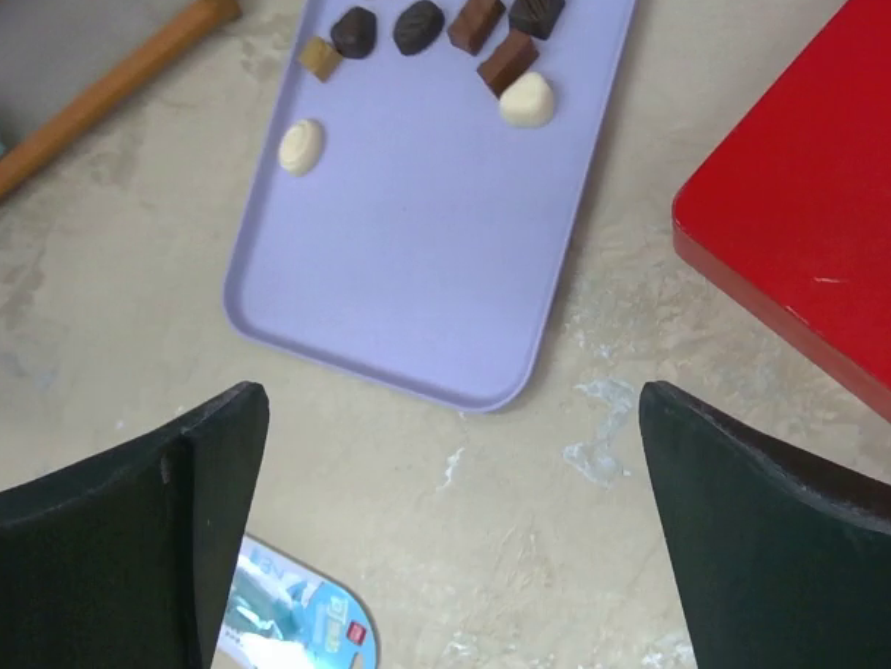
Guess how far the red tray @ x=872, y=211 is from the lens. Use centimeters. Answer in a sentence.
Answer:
The red tray @ x=872, y=211 sits 25.7 centimeters from the camera.
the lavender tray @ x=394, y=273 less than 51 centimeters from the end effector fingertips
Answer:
yes
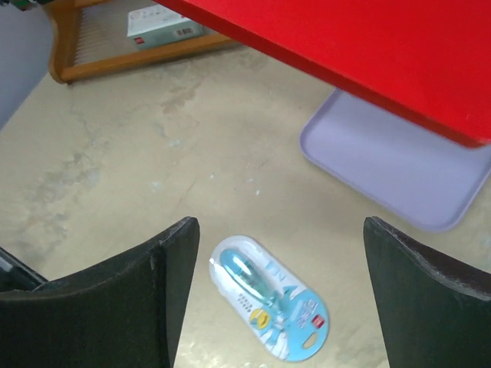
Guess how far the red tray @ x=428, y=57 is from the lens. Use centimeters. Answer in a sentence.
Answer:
The red tray @ x=428, y=57 sits 17.0 centimeters from the camera.
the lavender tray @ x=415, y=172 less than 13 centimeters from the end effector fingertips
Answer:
no
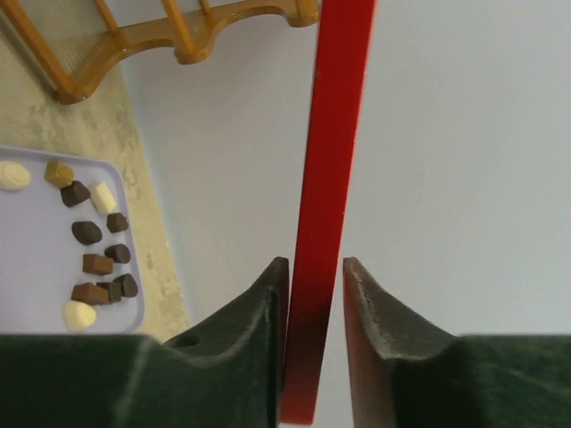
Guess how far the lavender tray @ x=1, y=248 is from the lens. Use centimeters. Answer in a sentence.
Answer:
The lavender tray sits 34.8 centimeters from the camera.
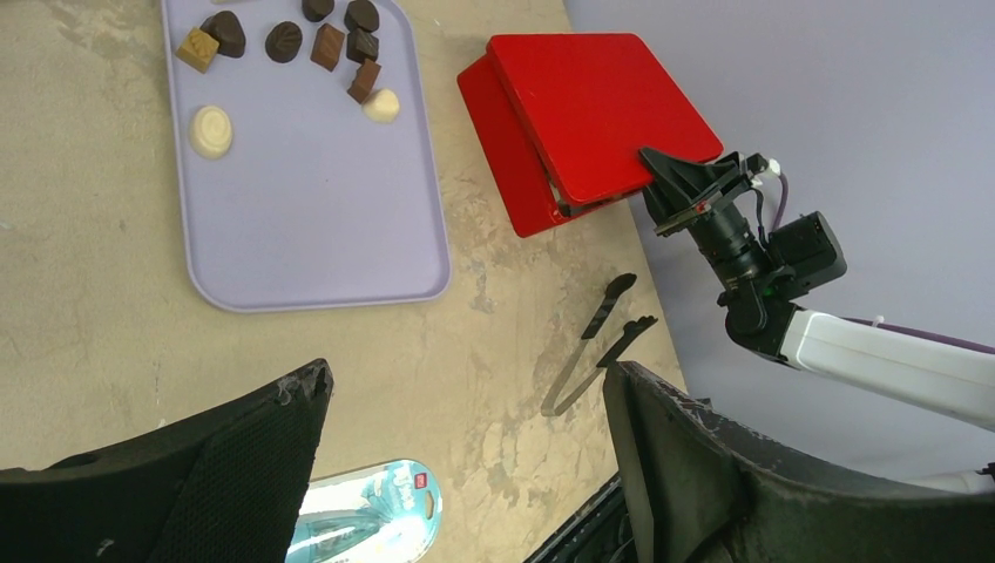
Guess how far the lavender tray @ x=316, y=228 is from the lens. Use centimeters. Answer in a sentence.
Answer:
The lavender tray sits 40.1 centimeters from the camera.
